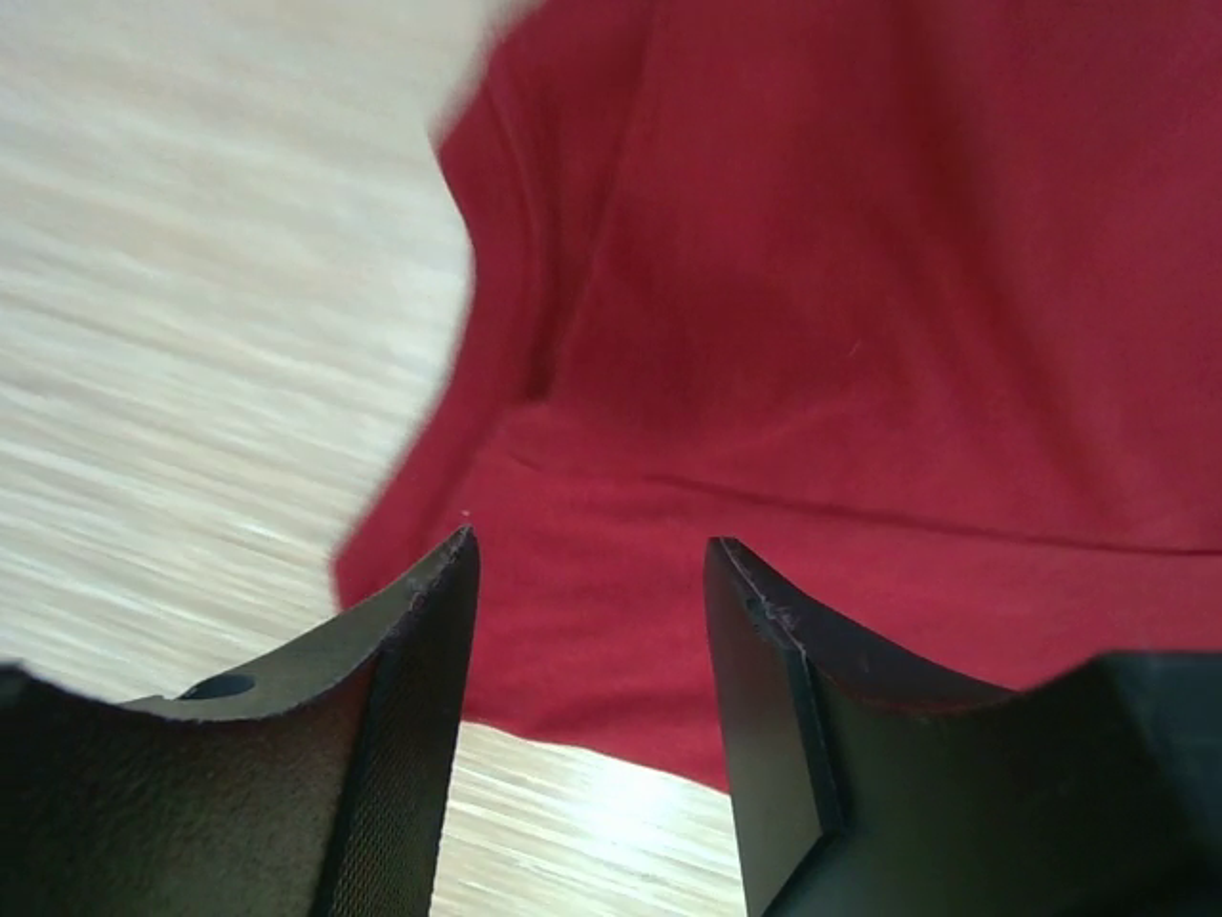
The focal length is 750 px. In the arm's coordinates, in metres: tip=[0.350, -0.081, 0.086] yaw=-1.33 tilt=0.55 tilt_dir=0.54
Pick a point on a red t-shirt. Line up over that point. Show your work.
Red t-shirt: pixel (850, 277)
Going straight down, the gripper lands at: (639, 450)
Offset right in the image ~ 0.051 m
Offset up in the image ~ 0.048 m
Image right, in the arm's axes = (cos(yaw), sin(yaw)) = (cos(-1.33), sin(-1.33)) = (0.238, -0.971)
Image up, in the arm's axes = (-sin(yaw), cos(yaw)) = (0.971, 0.238)
Move = offset right * image right + offset up * image up = 0.051 * (0.238, -0.971) + 0.048 * (0.971, 0.238) = (0.059, -0.038) m
New position = tip + move = (0.350, -0.081) + (0.059, -0.038) = (0.409, -0.119) m
Distance to move = sqrt(0.059**2 + (-0.038)**2) = 0.070 m
Lined up to begin with (within 0.02 m)? 0.070 >= 0.02, so no
